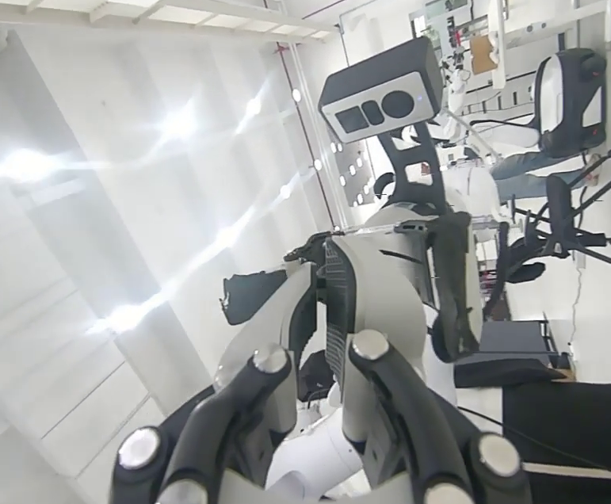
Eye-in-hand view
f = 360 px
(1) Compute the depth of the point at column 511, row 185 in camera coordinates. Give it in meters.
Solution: 2.63 m
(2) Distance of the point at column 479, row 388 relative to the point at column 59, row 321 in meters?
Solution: 5.08 m
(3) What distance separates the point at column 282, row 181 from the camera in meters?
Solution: 6.92 m
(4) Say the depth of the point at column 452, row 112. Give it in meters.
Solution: 2.60 m
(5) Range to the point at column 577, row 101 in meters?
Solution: 2.28 m
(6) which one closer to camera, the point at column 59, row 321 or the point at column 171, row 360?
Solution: the point at column 59, row 321
